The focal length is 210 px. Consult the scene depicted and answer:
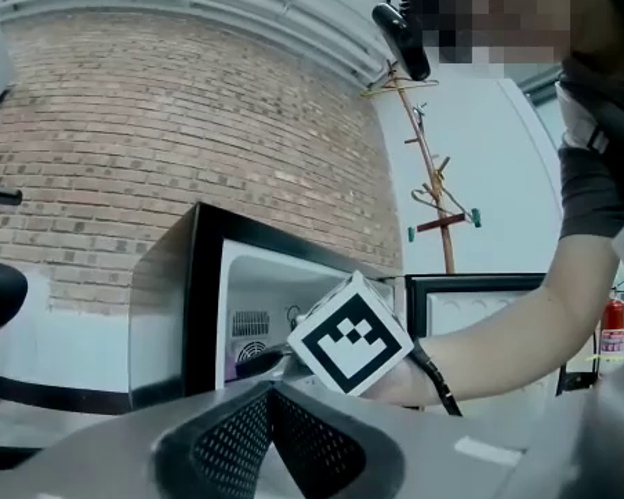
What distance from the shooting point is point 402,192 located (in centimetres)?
165.3

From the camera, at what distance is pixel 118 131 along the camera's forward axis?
24.14 inches

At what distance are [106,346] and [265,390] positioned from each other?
77.7 centimetres

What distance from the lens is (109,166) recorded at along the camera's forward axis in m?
0.576

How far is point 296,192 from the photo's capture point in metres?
1.078

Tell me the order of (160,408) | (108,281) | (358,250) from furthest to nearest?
(358,250) → (108,281) → (160,408)

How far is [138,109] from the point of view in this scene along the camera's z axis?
0.681m

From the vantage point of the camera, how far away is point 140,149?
661mm

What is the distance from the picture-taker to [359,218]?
1.333 m

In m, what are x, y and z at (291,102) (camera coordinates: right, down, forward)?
(-0.095, -0.957, 1.245)

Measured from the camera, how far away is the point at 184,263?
11.3 centimetres

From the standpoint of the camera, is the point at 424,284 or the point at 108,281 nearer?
the point at 424,284

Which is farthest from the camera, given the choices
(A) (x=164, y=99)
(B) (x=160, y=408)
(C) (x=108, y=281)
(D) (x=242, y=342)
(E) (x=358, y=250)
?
(E) (x=358, y=250)

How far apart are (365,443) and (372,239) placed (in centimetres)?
137.2

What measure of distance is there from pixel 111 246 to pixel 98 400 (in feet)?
1.805

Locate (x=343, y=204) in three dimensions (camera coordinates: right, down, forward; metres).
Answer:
(0.187, -0.269, 1.270)

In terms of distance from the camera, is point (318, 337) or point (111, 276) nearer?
point (318, 337)

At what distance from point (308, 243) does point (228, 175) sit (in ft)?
2.738

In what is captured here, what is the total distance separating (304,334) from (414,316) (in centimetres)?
31.5

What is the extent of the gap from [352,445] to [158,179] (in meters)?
0.954

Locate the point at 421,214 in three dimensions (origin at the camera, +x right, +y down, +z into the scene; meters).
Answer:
(0.798, -0.267, 1.495)

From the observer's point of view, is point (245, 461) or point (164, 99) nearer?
point (245, 461)

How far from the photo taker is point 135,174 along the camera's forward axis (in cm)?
63.6
